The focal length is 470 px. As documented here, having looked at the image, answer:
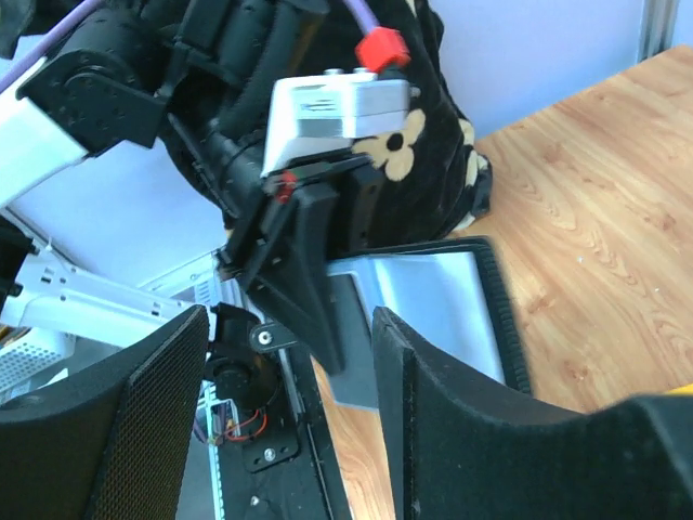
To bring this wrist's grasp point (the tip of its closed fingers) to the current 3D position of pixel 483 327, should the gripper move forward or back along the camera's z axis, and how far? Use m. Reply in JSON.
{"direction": "forward", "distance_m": 0.063}

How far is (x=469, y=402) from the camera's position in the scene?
7.6cm

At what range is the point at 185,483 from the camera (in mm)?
558

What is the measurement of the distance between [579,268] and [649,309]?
8.4 cm

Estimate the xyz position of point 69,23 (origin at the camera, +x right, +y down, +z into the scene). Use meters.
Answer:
(-0.172, -0.148, 0.274)

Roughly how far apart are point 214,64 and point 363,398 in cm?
21.6

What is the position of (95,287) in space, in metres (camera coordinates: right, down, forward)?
(-0.242, 0.027, 0.431)

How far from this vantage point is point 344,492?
499mm

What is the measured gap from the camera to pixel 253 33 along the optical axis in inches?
9.84

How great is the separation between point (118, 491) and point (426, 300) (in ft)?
0.572

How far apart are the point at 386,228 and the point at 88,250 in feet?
1.652

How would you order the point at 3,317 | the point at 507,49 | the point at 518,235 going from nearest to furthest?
the point at 3,317 < the point at 518,235 < the point at 507,49

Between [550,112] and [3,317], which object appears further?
[550,112]

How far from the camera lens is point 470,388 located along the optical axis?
8.5 cm

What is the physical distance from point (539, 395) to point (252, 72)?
42.7cm

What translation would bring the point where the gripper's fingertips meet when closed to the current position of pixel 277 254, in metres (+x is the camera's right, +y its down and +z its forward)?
(-0.023, -0.022, 0.125)

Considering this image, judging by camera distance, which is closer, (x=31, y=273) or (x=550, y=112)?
(x=31, y=273)

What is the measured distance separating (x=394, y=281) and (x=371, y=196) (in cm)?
5.6

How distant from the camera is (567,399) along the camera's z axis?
489mm

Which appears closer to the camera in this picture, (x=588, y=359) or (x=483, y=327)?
(x=483, y=327)

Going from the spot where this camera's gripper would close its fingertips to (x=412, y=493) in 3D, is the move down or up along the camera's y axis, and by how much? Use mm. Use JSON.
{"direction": "down", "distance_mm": 28}

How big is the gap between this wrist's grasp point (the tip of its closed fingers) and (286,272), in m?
0.136

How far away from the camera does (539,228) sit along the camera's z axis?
0.631 m

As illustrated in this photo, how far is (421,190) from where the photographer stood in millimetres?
581

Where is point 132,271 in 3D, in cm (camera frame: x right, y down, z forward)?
(-38.0, 2.0, 79.8)

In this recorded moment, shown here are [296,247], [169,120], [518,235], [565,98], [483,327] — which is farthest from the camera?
[565,98]

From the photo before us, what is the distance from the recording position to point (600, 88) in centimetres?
75.9
